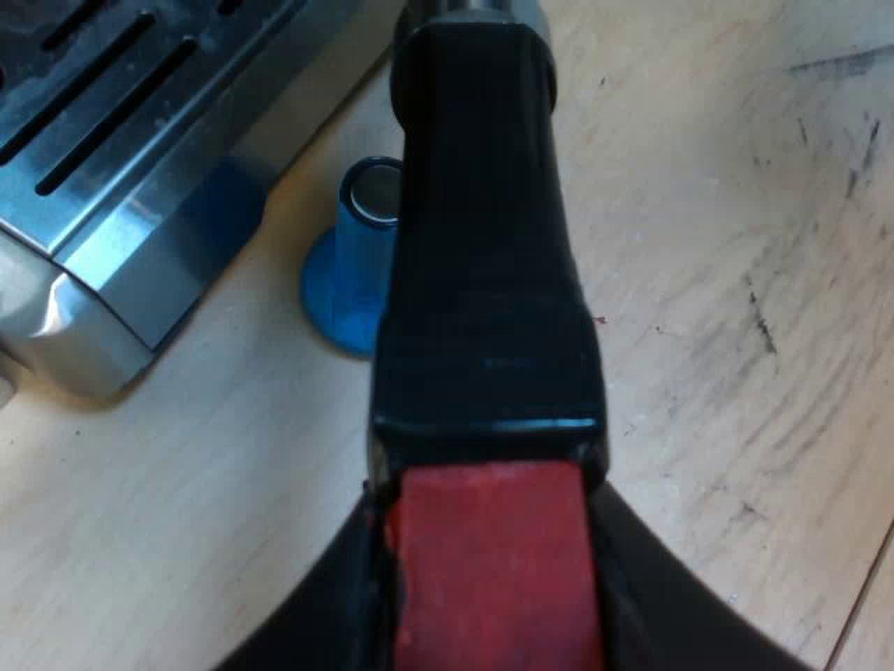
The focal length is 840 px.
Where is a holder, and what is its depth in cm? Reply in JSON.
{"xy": [475, 168], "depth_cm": 11.4}
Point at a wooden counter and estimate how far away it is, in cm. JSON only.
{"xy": [727, 280], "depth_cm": 32.0}
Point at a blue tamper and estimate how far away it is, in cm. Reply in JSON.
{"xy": [349, 273], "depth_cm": 26.1}
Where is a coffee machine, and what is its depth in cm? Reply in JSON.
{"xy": [140, 154], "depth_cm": 24.4}
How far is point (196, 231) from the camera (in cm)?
25.9
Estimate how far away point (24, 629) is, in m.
0.250
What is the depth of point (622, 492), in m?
0.286
